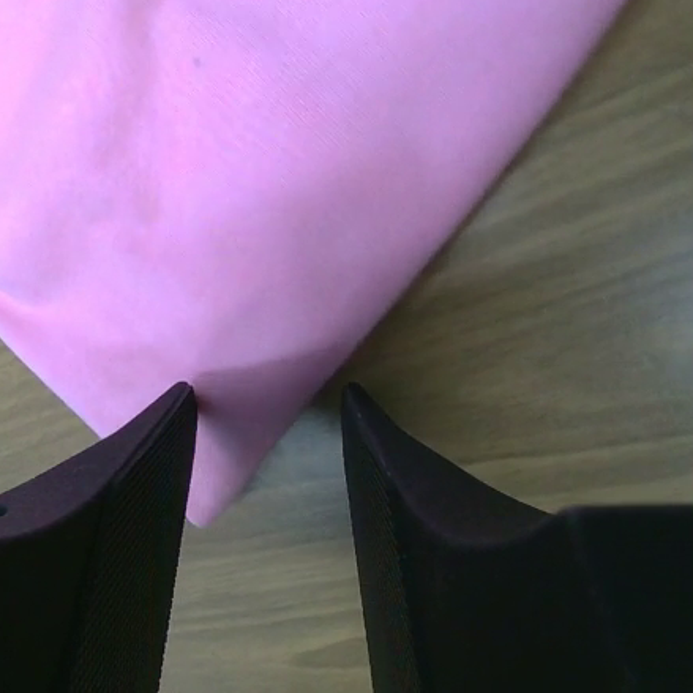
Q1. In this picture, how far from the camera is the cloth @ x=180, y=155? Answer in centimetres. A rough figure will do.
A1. Roughly 15 centimeters.

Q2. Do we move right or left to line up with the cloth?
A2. Left.

